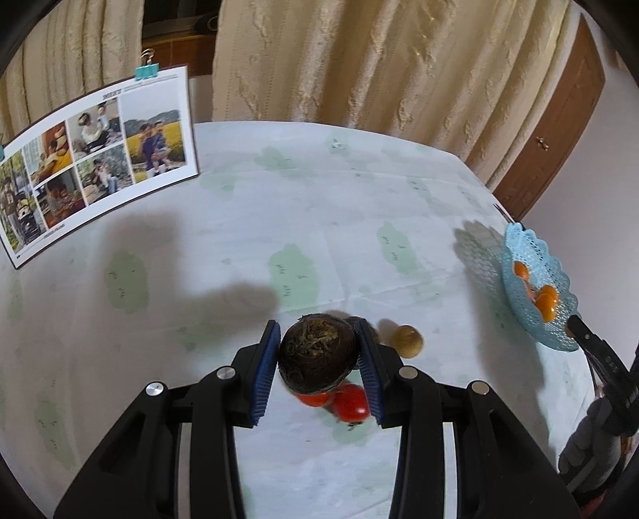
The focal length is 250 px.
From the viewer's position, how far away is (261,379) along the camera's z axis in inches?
3.04

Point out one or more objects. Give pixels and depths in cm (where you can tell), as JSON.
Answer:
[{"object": "dark wrinkled passion fruit", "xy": [318, 353], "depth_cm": 10.1}, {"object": "clipped photo sheet", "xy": [100, 160]}, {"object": "tan round fruit", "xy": [406, 340], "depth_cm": 17.8}]

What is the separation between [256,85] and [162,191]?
0.405 m

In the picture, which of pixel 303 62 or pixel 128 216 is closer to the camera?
pixel 128 216

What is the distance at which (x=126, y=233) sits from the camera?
195 mm

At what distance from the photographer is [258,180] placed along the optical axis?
0.280 m

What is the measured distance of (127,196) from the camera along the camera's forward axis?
213 mm

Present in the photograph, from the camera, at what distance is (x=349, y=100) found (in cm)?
49.7

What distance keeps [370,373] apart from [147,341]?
0.163 meters

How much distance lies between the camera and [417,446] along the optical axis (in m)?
0.043

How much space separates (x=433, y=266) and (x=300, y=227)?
0.157 meters

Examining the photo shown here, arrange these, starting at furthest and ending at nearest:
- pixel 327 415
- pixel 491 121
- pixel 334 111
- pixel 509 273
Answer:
pixel 491 121
pixel 334 111
pixel 509 273
pixel 327 415

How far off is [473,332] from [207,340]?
0.833 ft

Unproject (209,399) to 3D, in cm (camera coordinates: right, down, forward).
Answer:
(-3.2, 4.1, 6.0)

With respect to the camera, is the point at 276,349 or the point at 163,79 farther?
the point at 163,79

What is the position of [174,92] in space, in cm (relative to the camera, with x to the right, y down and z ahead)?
(-15.5, -18.6, 18.5)

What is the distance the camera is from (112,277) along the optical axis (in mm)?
166

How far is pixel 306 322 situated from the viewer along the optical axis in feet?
0.371
